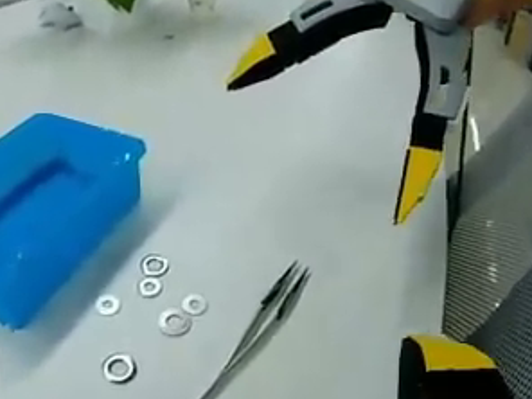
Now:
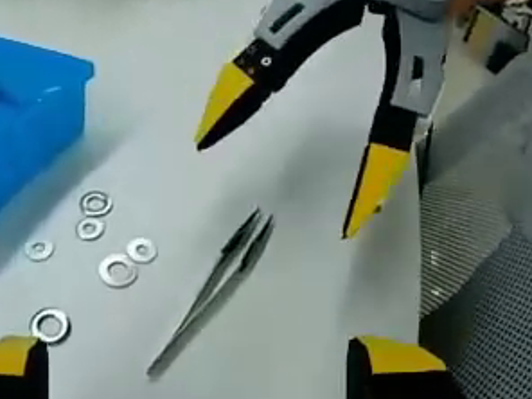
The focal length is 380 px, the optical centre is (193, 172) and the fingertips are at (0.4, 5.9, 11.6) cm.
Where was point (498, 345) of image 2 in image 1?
[519, 375]
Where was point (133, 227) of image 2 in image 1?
[187, 284]
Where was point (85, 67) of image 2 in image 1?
[138, 145]
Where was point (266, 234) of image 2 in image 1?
[302, 284]
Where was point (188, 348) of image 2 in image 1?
[234, 383]
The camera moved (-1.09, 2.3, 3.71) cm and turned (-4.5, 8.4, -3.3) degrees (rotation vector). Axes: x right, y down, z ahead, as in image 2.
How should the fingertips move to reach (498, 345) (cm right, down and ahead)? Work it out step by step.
Match in image 1: (519, 375)
Lens distortion: too large to triangulate
Depth by eye ~ 16.4 cm
Right of the camera ~ 19.5 cm
Down from the camera ~ 11.1 cm
Offset = (right, down, depth) - fingertips = (19.5, 11.1, 16.4) - (0.4, 5.9, 11.6) = (19.1, 5.2, 4.8) cm
Between the fingers? no
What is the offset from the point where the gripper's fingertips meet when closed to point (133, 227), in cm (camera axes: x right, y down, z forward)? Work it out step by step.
Match in image 1: (187, 284)
Lens distortion: too large to triangulate
Depth by eye ~ 21.3 cm
Right of the camera = (x - centre x) * depth / focal length = (133 - 193) * 21.3 / 380 = -3.4 cm
Down from the camera = (y - centre y) * depth / focal length = (227 - 172) * 21.3 / 380 = 3.1 cm
Offset = (right, down, depth) - fingertips = (-3.4, 3.1, 21.3) - (0.4, 5.9, 11.6) = (-3.8, -2.8, 9.7) cm
Between the fingers? no
